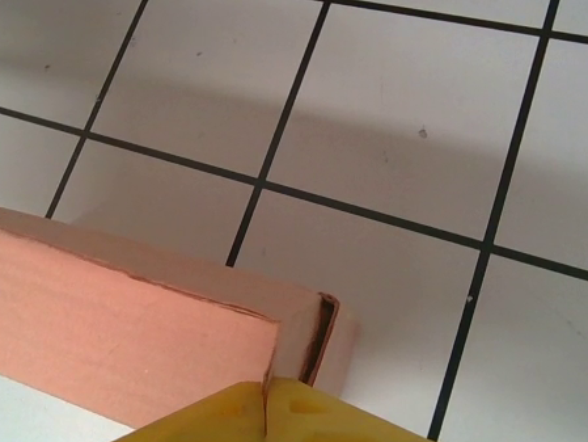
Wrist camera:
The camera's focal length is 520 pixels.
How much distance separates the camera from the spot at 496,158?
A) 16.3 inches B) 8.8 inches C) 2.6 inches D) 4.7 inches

B

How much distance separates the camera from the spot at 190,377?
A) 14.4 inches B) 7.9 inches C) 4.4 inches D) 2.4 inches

C

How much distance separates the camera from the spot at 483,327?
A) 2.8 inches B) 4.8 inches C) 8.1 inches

C

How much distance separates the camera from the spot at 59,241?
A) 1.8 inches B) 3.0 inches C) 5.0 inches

C

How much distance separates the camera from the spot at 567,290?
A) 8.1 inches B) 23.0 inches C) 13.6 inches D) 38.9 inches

A

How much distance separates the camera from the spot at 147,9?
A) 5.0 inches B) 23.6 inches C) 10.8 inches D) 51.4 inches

C

